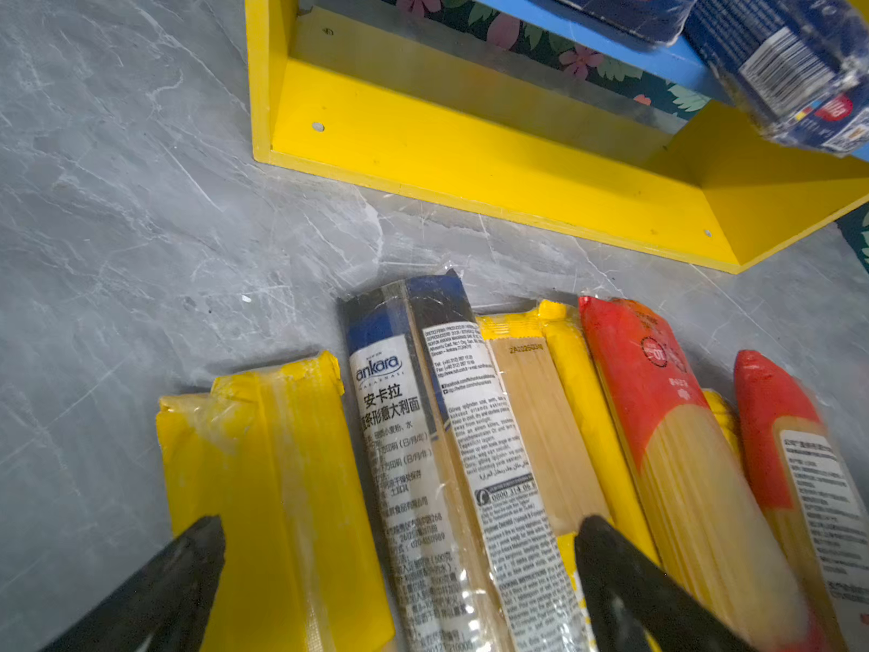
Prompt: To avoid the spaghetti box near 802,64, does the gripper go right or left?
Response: Left

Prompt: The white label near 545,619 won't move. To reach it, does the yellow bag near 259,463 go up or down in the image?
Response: Down

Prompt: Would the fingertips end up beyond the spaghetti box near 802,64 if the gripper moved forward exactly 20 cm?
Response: Yes

